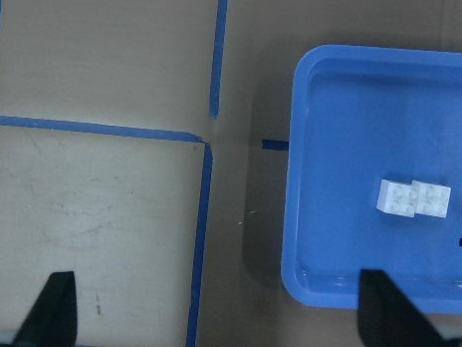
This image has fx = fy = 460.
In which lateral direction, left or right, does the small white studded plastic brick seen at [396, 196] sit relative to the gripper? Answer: right
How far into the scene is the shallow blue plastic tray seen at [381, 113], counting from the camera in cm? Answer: 49.6 cm
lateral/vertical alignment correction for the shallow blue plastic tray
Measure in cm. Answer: 19.8 cm right, then 1.5 cm up
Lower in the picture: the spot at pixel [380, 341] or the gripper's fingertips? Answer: the spot at pixel [380, 341]
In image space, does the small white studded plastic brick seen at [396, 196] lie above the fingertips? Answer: yes
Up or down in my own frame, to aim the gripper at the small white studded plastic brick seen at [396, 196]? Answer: down
